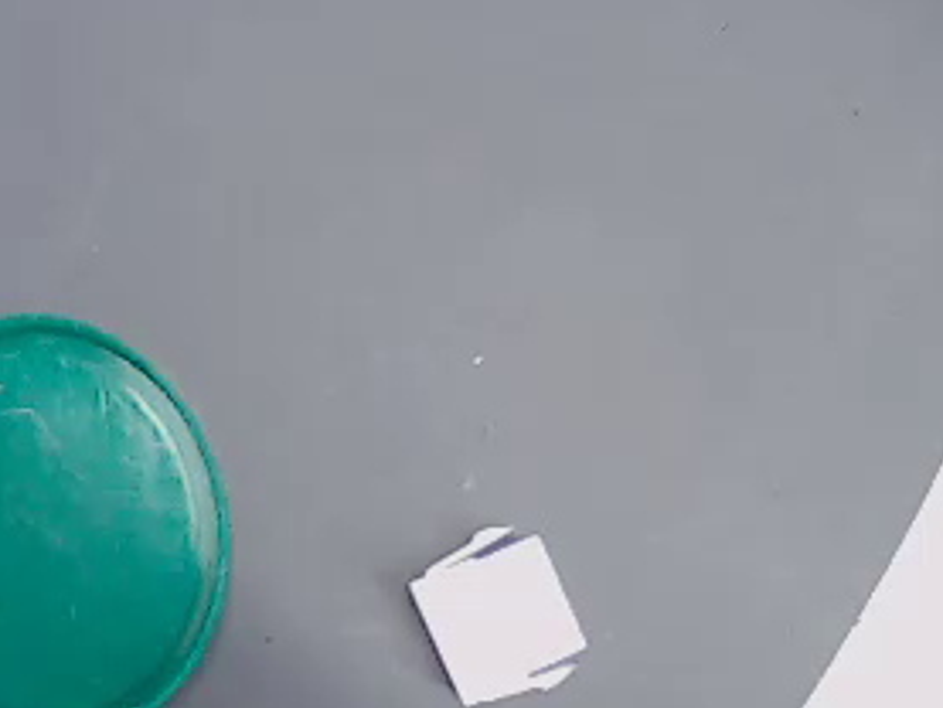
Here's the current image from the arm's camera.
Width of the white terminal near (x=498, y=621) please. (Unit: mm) Something like 24 millimeters.
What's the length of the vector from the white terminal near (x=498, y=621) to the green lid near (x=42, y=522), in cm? They're about 8.9 centimeters apart.
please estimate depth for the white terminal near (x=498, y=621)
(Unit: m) 0.164 meters or so.
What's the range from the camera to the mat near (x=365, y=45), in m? I'd say 0.193 meters.
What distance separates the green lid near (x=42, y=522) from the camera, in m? The depth is 0.172 meters.
